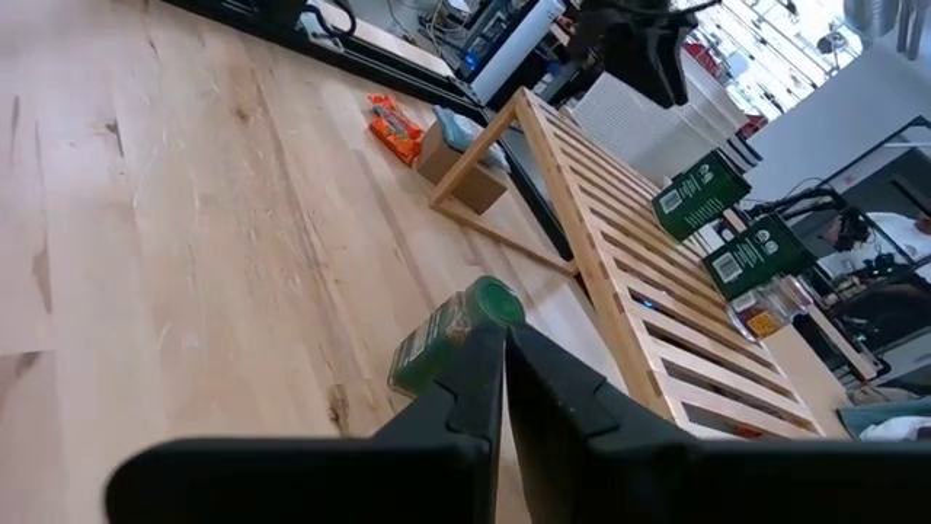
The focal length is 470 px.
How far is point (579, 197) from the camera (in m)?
0.360
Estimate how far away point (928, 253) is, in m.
2.722
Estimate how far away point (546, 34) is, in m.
2.461
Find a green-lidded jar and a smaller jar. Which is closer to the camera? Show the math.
Green-lidded jar: pixel (486, 304), depth ≈ 30.9 cm
Smaller jar: pixel (764, 310), depth ≈ 40.3 cm
Compare the depths: 30.9 < 40.3
Closer: green-lidded jar
